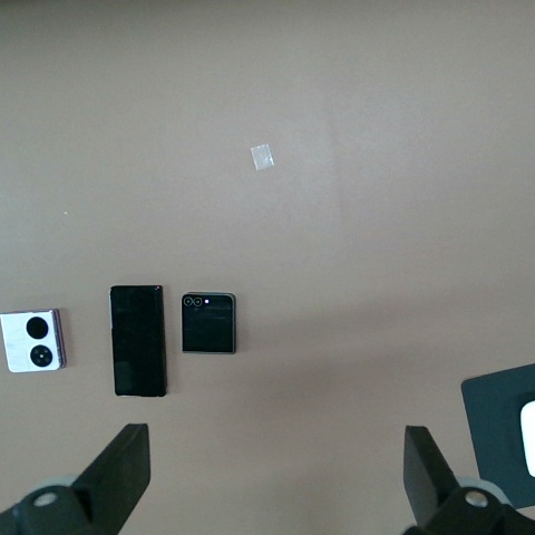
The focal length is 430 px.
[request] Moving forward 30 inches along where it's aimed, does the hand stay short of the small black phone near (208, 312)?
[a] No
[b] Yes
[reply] a
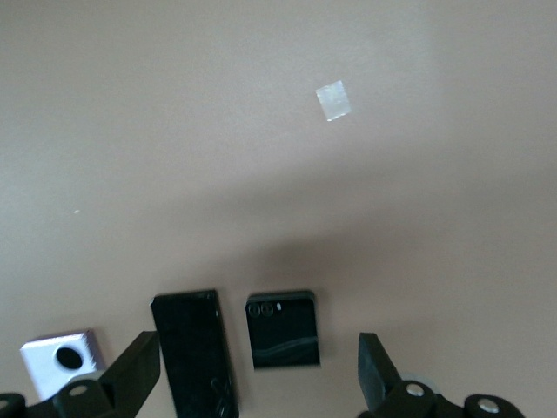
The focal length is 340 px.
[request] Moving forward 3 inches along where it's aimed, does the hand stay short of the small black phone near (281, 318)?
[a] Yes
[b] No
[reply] a
